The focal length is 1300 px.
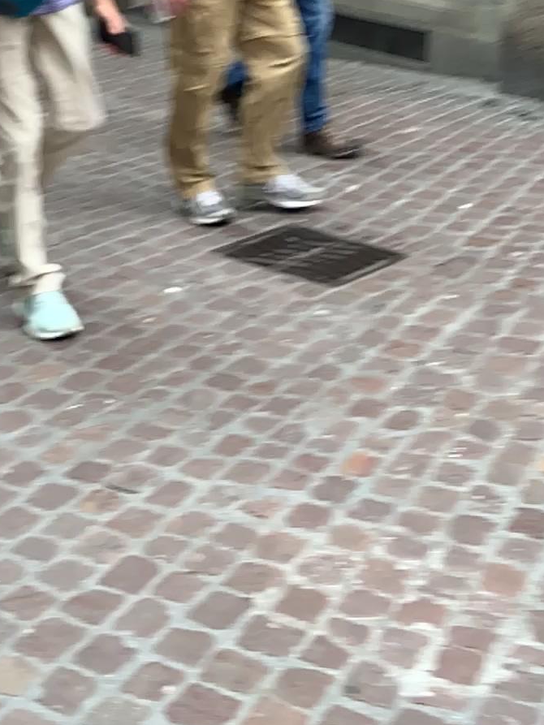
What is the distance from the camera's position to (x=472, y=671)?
2.18 metres

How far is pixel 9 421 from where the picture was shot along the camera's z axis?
303cm

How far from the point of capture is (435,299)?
3.63 m

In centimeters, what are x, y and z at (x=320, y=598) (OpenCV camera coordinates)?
(9, 42, 238)

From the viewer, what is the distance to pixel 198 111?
165 inches

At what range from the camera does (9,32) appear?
3225 mm

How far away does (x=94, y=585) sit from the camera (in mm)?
2423

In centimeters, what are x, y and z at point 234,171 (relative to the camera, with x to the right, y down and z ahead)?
(-14, -69, 469)

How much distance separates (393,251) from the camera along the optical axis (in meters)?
4.00

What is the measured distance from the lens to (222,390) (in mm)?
3146

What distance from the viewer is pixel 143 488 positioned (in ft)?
8.98
